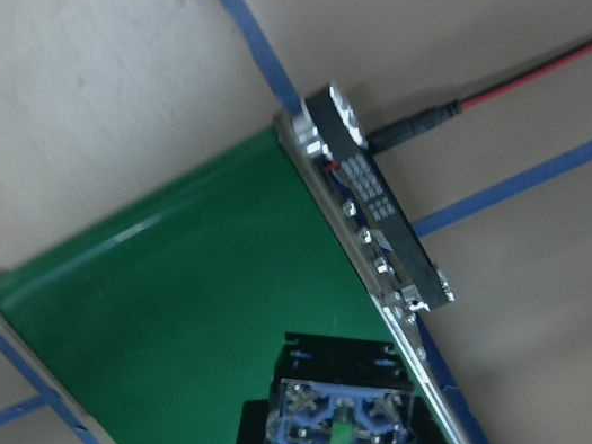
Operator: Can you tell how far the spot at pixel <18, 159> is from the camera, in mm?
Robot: about 280 mm
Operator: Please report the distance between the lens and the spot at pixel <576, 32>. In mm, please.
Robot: about 237 mm
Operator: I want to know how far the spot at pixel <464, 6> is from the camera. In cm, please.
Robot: about 24 cm
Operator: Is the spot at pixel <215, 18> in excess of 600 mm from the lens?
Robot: no
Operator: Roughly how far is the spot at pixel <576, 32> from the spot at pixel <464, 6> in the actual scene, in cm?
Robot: about 5 cm
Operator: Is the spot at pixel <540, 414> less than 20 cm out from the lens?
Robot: no
